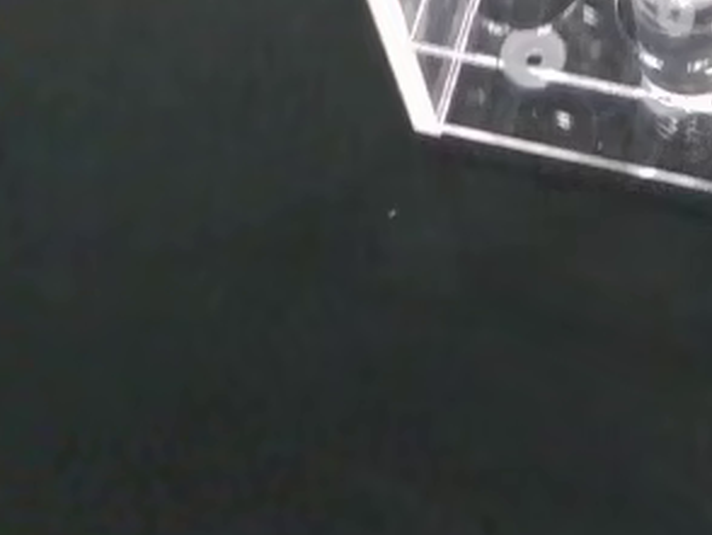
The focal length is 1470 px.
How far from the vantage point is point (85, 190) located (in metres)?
0.256

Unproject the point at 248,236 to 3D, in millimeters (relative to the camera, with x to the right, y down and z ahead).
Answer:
(-18, -5, 248)

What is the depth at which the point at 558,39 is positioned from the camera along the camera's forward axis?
246 millimetres

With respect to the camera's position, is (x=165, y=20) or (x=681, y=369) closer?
(x=681, y=369)

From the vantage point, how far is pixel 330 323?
0.242 meters

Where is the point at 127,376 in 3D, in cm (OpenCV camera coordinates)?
(-3.7, 1.8, 24.6)

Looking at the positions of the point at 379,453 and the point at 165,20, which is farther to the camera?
the point at 165,20

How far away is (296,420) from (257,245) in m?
0.030

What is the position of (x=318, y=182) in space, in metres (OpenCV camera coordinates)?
(-0.006, -0.014, 0.249)

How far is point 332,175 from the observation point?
249 mm

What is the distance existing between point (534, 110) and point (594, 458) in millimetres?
59

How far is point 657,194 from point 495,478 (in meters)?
0.053

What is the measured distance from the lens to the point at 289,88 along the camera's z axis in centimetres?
25.4

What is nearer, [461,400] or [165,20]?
[461,400]

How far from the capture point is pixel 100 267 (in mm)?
252

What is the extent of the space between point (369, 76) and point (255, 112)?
0.067ft

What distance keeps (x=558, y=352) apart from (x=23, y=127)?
0.328ft

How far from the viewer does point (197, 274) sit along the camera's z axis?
0.248 m

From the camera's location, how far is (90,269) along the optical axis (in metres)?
0.252

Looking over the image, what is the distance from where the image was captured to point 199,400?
0.243 meters

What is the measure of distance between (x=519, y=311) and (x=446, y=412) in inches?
0.79
